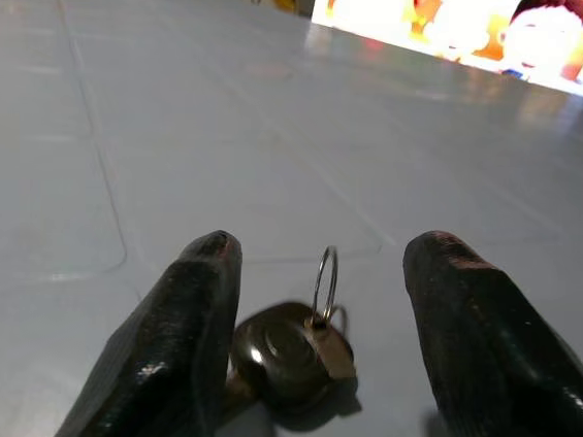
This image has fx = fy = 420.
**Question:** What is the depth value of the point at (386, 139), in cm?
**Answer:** 30.9 centimetres

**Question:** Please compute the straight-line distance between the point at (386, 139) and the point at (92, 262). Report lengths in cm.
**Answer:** 22.6 centimetres

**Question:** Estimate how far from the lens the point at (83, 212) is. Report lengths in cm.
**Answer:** 17.0 centimetres

